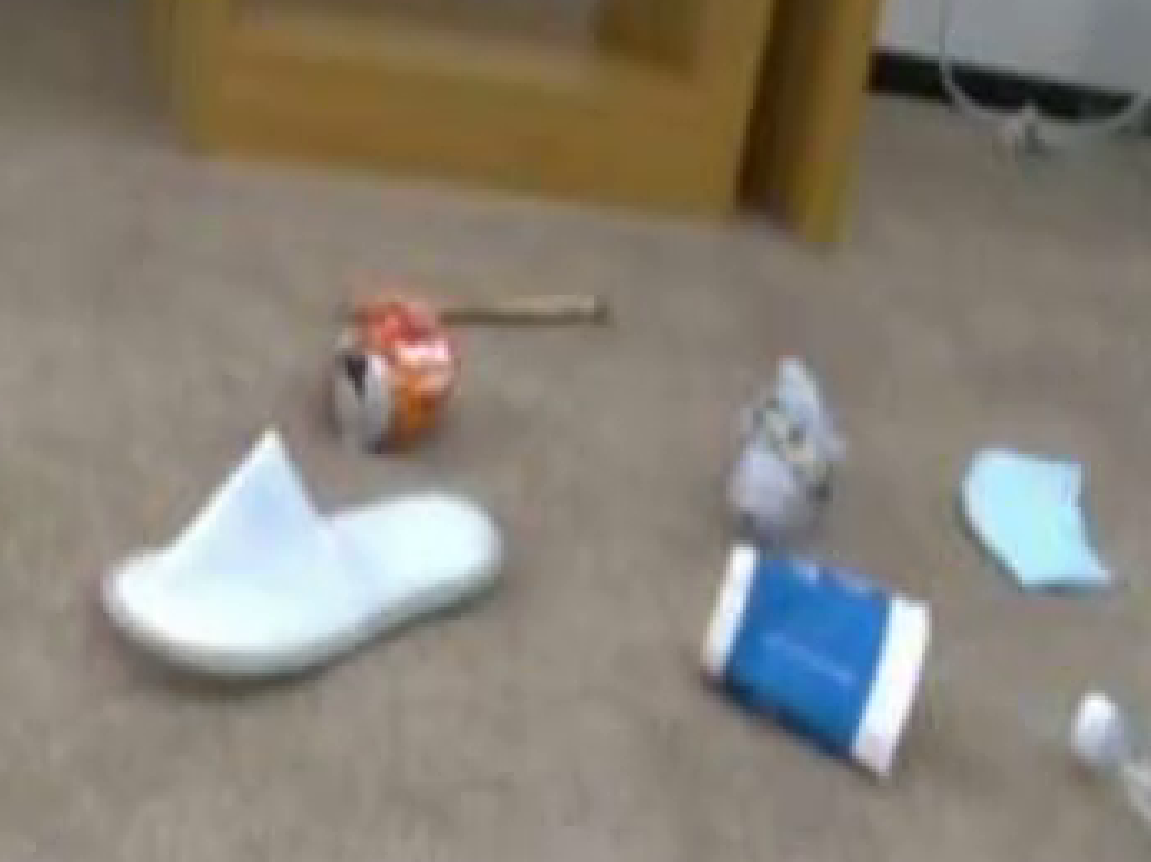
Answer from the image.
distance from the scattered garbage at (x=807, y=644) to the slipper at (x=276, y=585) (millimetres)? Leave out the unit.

304

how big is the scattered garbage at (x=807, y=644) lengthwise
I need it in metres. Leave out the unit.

0.118

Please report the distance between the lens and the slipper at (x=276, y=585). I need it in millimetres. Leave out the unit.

868

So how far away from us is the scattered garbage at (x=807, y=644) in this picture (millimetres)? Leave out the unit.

904

